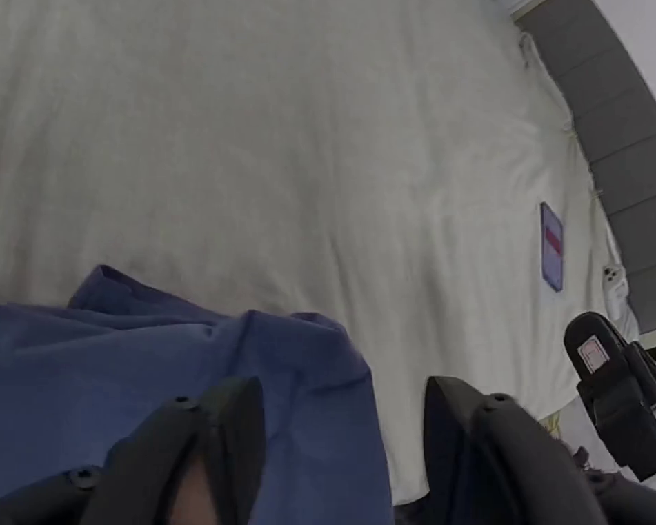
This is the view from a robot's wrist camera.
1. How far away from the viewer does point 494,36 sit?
approximately 80.4 cm
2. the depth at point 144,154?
approximately 22.5 cm
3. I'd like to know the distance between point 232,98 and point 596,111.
approximately 107.6 cm
